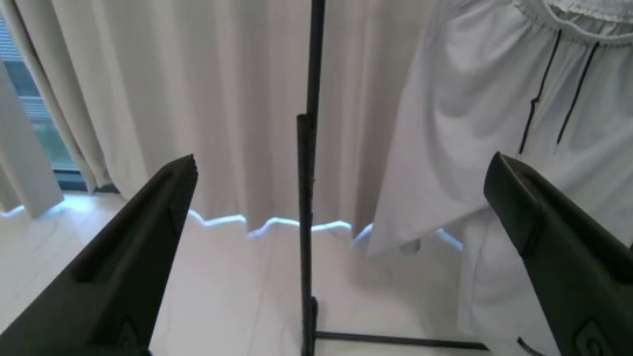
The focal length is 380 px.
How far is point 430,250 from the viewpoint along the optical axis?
146.2 cm

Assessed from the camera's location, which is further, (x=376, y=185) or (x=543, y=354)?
(x=376, y=185)

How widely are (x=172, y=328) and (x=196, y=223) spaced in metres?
0.481

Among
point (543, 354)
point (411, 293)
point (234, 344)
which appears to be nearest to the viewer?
point (543, 354)

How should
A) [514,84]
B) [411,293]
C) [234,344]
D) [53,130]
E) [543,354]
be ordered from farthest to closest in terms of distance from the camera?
[53,130], [411,293], [234,344], [543,354], [514,84]

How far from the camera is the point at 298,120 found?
0.677 metres

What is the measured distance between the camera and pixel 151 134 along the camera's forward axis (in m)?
1.379

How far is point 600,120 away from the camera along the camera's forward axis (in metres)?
0.548

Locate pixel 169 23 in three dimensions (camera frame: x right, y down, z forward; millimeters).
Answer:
(-456, -481, 1170)

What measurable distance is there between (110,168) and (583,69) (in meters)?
1.566

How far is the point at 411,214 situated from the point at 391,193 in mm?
69

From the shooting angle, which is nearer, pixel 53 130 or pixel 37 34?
pixel 37 34

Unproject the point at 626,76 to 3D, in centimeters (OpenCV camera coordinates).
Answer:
(41.5, -13.6, 50.8)

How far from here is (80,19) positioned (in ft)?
3.925

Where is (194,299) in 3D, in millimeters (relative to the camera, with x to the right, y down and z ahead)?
(-397, 397, 1232)

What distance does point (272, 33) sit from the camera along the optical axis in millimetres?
1199

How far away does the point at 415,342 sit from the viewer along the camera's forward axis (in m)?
1.122

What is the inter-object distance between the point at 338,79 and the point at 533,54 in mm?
732

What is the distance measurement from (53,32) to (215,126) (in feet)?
2.003

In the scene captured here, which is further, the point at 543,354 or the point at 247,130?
the point at 247,130

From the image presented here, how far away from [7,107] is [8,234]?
483mm

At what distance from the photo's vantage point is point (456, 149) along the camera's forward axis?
76.8 cm

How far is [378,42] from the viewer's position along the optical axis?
115.7 cm
